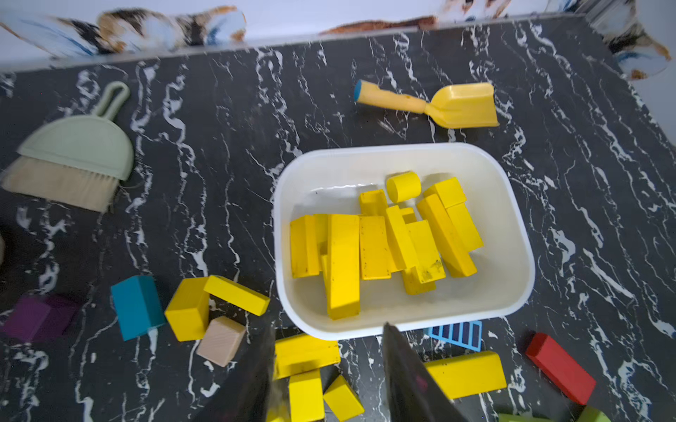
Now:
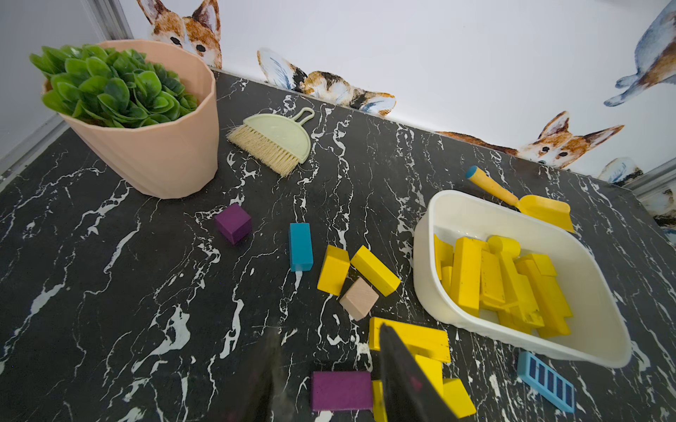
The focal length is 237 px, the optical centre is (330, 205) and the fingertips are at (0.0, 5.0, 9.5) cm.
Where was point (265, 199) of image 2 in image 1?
[88, 255]
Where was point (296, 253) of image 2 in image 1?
[125, 324]
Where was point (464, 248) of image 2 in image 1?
[333, 231]
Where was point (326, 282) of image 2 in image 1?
[184, 332]
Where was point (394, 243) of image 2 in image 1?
[270, 238]
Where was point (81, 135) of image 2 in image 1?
out of view
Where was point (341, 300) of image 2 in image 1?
[199, 351]
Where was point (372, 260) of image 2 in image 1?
[226, 288]
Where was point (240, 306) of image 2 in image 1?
[89, 404]
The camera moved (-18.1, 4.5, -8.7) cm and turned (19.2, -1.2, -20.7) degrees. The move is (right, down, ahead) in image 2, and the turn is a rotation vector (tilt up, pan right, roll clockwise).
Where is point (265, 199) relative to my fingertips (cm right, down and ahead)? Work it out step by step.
In image 1: (88, 255)
Lens distortion: small
Corrected for the turn = (88, 255) rotated by (-19.2, 1.2, 20.7) degrees = (66, 245)
Shift in x = 66 - 265 = -199 px
Pixels from centre = 66 - 330 = -264 px
Depth = (focal length · move right - pixels from centre · move ahead) / shift = (237 · (-18.1) - (-264) · (-8.7)) / (-199) = (-4289.7 - 2296.8) / (-199) = -6586.5 / (-199) = 33.1 cm
Right of the camera = (x - centre x) · depth / focal length = (265 - 330) · 33.1 / 237 = -9.1 cm
Down from the camera = (y - centre y) · depth / focal length = (199 - 205) · 33.1 / 237 = -0.8 cm
Offset = (right, down, depth) - fingertips = (-9.1, -0.8, 33.1) - (0.0, 5.0, 9.5) = (-9.1, -5.8, 23.6) cm
Would closing now pinch that exact spot? no
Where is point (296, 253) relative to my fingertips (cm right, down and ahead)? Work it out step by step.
In image 1: (125, 324)
Lens distortion: small
Corrected for the turn = (125, 324) rotated by (-19.2, 1.2, 20.7) degrees = (46, 336)
Shift in x = 46 - 296 = -250 px
Pixels from centre = 46 - 330 = -284 px
Depth = (focal length · move right - pixels from centre · move ahead) / shift = (237 · (-18.1) - (-284) · (-8.7)) / (-250) = (-4289.7 - 2470.8) / (-250) = -6760.5 / (-250) = 27.0 cm
Right of the camera ≈ -3.9 cm
Down from the camera ≈ 5.1 cm
Offset = (right, down, depth) - fingertips = (-3.9, 5.1, 27.0) - (0.0, 5.0, 9.5) = (-3.9, 0.1, 17.5) cm
Would closing now pinch that exact spot? no
